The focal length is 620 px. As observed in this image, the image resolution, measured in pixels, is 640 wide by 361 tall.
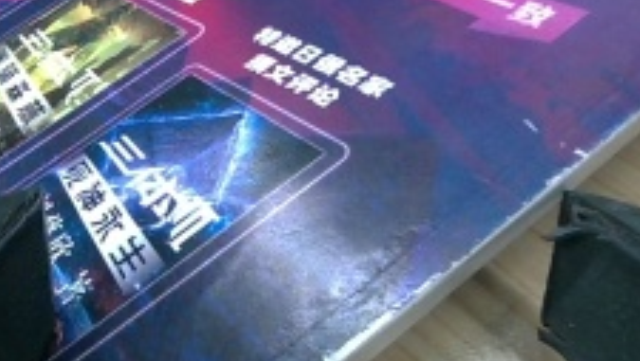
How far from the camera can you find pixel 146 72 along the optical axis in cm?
11.6

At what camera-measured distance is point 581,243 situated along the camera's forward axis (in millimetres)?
84

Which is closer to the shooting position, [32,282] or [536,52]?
[32,282]

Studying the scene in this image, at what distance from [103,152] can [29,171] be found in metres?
0.014

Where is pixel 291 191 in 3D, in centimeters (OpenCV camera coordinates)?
(-0.4, 0.2, 9.1)

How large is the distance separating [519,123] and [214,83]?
0.166 feet

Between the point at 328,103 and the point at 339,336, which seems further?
the point at 328,103

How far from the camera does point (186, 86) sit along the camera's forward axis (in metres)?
0.109

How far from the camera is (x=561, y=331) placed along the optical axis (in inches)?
3.55

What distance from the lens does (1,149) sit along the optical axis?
4.27 inches

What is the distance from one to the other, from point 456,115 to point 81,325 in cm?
6.2

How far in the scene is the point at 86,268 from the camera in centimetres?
8.7

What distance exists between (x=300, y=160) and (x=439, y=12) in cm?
3.8

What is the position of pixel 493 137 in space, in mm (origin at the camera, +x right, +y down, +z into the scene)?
(24, -6, 92)

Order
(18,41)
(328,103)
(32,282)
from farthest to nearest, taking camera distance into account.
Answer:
(18,41) → (328,103) → (32,282)

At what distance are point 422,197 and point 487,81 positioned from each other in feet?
0.077

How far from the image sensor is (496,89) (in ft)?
0.317

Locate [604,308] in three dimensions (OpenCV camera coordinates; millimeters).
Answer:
(35, 16, 82)

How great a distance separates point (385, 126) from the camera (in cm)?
9.5

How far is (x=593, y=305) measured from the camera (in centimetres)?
8.4

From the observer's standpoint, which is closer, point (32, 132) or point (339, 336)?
point (339, 336)

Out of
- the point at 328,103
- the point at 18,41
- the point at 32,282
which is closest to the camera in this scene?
the point at 32,282

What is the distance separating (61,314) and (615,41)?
0.092 m
